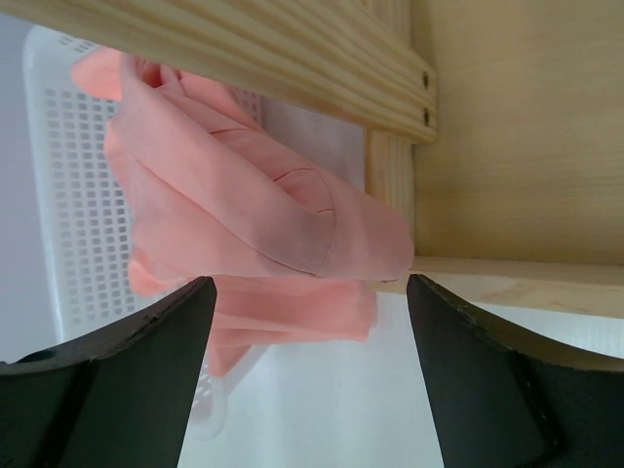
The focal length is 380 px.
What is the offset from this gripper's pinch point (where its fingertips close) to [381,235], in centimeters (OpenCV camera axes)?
(3.4, -1.5, 3.5)

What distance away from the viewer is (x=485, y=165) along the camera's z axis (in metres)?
0.238

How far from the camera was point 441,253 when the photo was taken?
0.259 metres

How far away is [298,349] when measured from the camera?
34.4cm

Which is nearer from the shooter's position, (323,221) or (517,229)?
(323,221)

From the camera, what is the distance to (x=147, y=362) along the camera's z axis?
3.48 inches

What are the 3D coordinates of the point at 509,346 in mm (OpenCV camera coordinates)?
(39, 23, 76)

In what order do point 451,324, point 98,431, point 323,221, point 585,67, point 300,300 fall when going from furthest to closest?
point 300,300 > point 585,67 > point 323,221 > point 451,324 > point 98,431

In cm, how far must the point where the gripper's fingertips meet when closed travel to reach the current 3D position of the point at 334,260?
2.8

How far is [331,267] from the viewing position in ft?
0.577

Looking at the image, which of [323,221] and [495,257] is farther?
[495,257]

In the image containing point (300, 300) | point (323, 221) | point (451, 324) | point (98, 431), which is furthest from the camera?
point (300, 300)

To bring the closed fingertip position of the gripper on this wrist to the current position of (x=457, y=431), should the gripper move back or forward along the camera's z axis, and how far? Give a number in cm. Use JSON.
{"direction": "back", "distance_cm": 5.2}

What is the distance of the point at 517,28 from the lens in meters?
0.219

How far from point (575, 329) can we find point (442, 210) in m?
0.105

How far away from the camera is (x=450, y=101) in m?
0.245

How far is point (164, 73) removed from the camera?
0.231 m

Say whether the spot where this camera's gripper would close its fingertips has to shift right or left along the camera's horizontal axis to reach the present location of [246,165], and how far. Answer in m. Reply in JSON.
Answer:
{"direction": "left", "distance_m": 0.031}

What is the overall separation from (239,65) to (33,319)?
47.9cm

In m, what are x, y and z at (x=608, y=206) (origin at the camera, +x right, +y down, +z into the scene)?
(0.159, -0.013, 0.203)

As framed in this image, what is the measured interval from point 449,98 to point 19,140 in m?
0.476

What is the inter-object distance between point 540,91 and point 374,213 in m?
0.126

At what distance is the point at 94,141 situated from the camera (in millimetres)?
423

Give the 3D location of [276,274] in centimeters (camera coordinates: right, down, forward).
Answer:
(-1.8, 2.1, 18.4)

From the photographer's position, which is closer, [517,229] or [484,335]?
[484,335]

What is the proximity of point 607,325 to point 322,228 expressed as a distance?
0.178m

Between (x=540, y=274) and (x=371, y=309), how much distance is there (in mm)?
128
